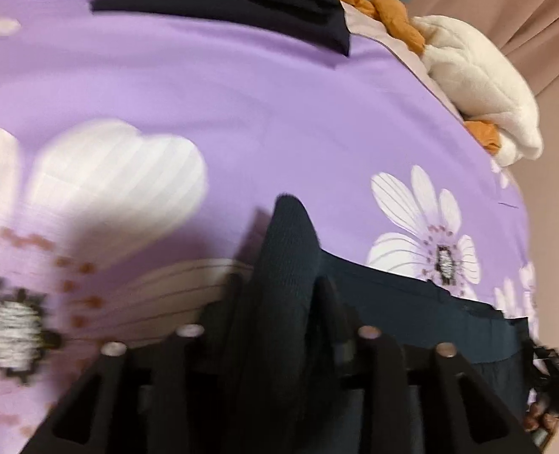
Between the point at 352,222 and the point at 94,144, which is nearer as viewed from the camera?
the point at 94,144

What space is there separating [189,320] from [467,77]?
23.43 inches

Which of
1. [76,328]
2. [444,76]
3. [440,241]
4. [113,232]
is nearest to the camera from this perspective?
[76,328]

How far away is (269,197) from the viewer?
0.142 meters

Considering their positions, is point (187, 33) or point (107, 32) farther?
point (187, 33)

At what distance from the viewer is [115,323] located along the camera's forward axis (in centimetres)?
8.2

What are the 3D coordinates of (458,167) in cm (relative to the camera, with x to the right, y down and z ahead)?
(28.8, -9.3, 34.0)

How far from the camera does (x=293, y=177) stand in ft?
0.517

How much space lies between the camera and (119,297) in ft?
0.285

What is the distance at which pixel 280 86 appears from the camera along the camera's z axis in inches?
7.41

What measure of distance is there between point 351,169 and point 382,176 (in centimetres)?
3.9

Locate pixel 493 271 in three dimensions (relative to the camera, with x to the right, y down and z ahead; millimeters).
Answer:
(333, 74, 300)

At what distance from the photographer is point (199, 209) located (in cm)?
11.8

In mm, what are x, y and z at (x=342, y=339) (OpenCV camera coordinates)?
(19, 35, 74)

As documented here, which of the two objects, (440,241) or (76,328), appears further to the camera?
(440,241)

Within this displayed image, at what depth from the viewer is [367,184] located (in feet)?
0.643

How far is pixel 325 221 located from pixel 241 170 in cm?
5.8

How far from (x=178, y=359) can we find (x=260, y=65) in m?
0.209

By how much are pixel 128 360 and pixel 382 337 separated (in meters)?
0.081

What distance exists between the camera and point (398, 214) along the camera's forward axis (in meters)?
0.203

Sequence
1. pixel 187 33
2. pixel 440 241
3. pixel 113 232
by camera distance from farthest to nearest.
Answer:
1. pixel 440 241
2. pixel 187 33
3. pixel 113 232

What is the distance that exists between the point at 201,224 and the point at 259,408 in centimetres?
8.2

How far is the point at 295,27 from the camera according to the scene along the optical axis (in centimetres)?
18.6
